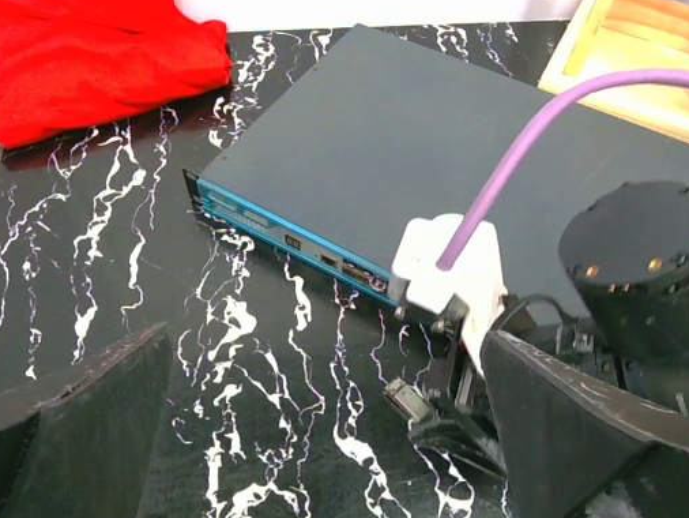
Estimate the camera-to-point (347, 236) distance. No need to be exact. 0.43 metres.
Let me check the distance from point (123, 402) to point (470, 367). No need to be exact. 0.20 metres.
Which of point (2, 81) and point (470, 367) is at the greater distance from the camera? Point (2, 81).
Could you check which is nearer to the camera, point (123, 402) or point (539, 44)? Point (123, 402).
